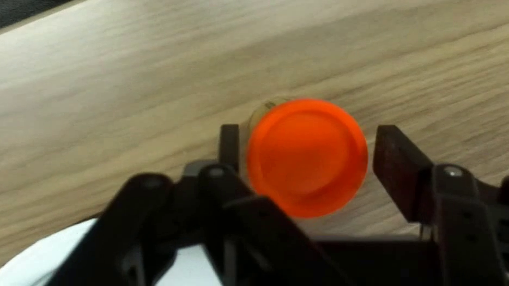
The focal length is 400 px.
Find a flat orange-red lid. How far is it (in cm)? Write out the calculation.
Pixel: (306, 161)
Edges: (302, 218), (306, 99)
Size in the image = √((306 − 302)² + (218 − 99)²) = 119 px
Actual size ≈ 5.1 cm
Depth = focal length × actual size ÷ size in the image = 400 × 5.1 ÷ 119 = 17.1 cm
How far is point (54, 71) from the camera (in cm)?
20.6
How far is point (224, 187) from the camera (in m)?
0.114
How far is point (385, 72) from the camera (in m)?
0.219
